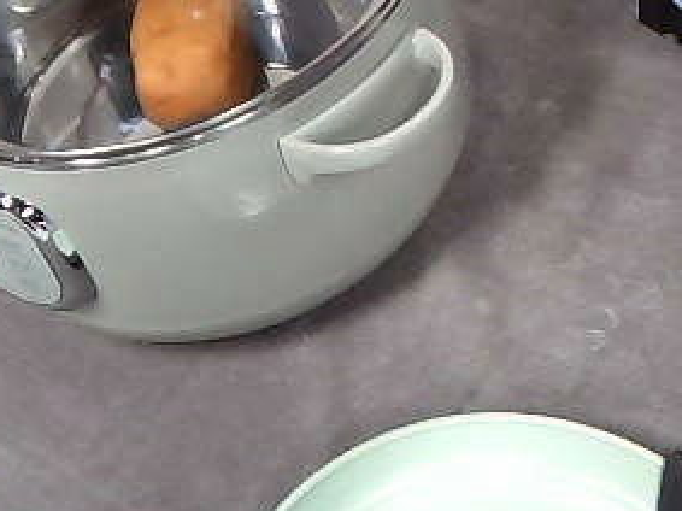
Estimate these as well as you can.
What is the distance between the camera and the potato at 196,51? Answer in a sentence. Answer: From where the picture was taken, the potato at 196,51 is about 468 mm away.
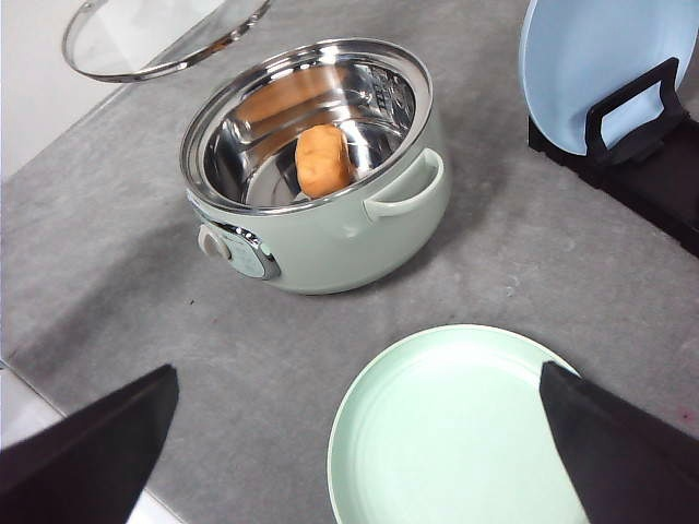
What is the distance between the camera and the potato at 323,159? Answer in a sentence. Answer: From where the picture was taken, the potato at 323,159 is about 467 mm away.
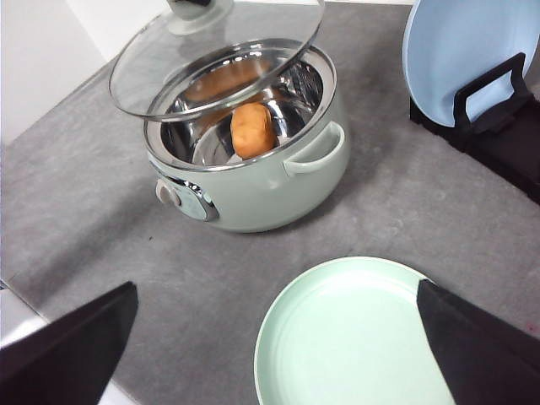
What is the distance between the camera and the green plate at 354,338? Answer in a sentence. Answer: From where the picture was taken, the green plate at 354,338 is about 371 mm away.
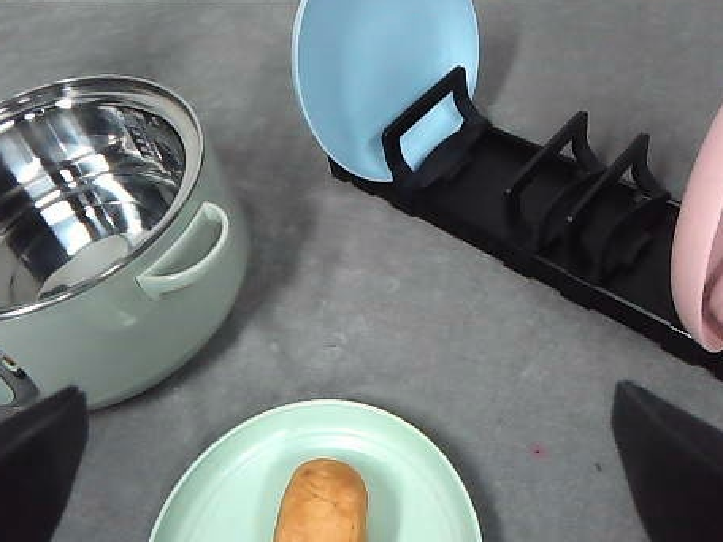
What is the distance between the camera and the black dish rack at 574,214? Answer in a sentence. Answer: From where the picture was taken, the black dish rack at 574,214 is about 486 mm away.
